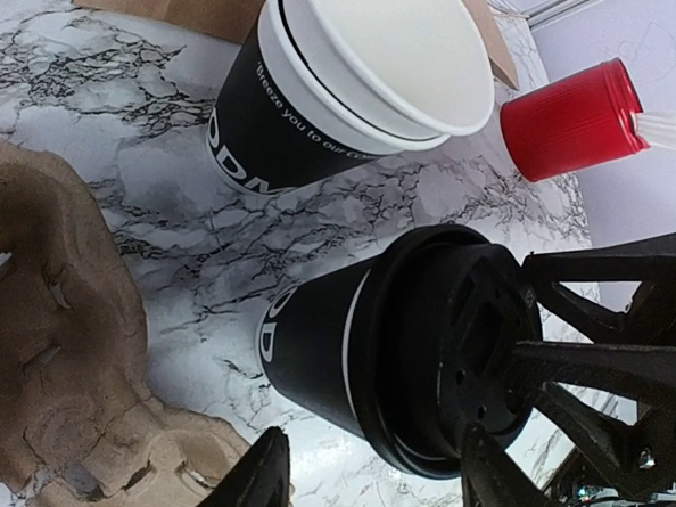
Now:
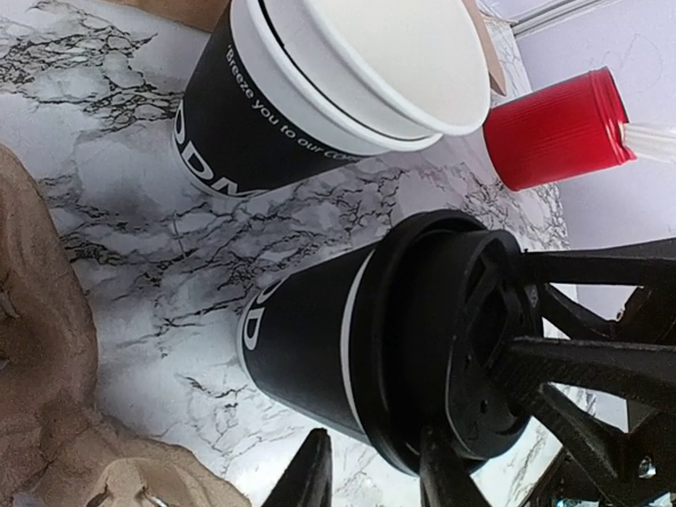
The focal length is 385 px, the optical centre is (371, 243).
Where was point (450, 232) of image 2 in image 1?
moved
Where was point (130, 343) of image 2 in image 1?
[172, 329]
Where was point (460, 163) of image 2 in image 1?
[478, 156]
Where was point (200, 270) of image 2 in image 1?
[236, 262]
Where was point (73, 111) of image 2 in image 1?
[113, 120]
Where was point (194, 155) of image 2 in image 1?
[228, 157]
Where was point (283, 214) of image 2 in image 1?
[311, 209]
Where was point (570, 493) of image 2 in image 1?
[592, 481]
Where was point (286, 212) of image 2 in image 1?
[313, 207]
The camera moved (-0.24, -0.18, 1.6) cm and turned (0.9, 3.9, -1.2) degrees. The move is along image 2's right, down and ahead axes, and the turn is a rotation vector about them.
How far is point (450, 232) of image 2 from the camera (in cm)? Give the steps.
Match in image 1: it moved, so can't triangulate
Depth ≈ 11.3 cm
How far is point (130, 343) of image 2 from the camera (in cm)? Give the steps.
Match in image 1: (172, 329)
Lens distortion: too large to triangulate
Depth ≈ 13.8 cm
